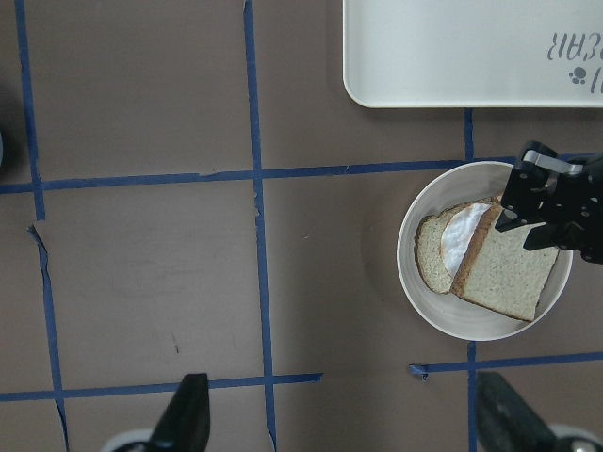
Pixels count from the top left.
1. Lateral offset, tool tip to the bread located at column 501, row 277?
Right 19.5 centimeters.
2. How much further along its pointing direction must the tool tip go to reach the level of the plate located at column 476, row 181?
Approximately 34.0 centimeters.
3. Sideways adjustment for the plate located at column 476, row 181?
Right 17.7 centimeters.
4. What's the remaining forward stroke to the bread located at column 501, row 277?
Approximately 30.4 centimeters.
5. I'm the arm. In my wrist camera, how far is the plate located at column 476, row 181 above or below where I'm pointing?
Up 7.2 centimeters.
